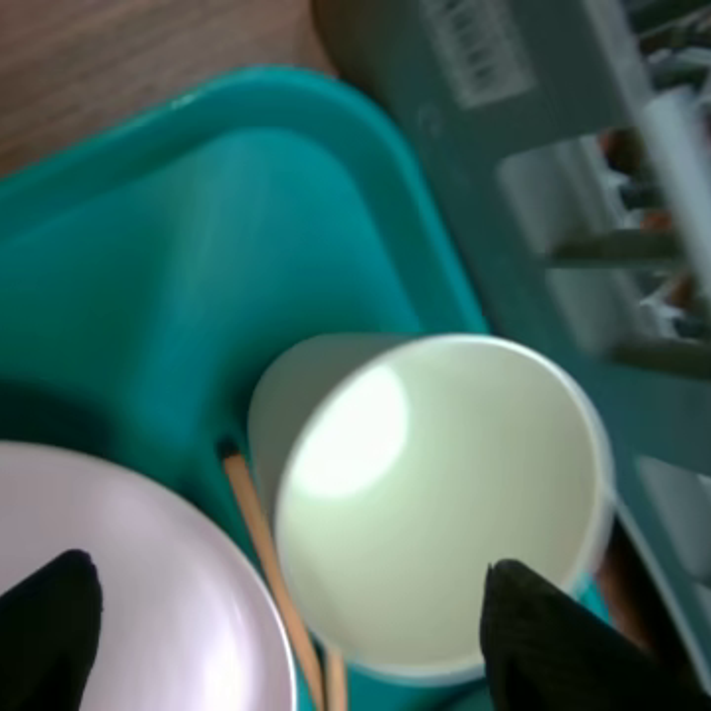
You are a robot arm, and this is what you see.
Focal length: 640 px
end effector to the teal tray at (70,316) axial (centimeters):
10.6
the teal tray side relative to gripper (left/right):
left
